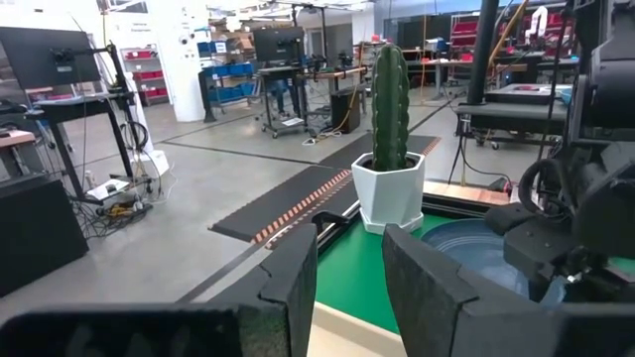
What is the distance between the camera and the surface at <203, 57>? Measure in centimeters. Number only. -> 598.5
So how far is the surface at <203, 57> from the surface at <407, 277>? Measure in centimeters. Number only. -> 673.2
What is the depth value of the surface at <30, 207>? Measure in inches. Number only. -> 81.1
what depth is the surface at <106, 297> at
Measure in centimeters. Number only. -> 197.4
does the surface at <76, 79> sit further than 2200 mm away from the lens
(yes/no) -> Yes.
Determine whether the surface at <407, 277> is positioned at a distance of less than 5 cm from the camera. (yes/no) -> No.
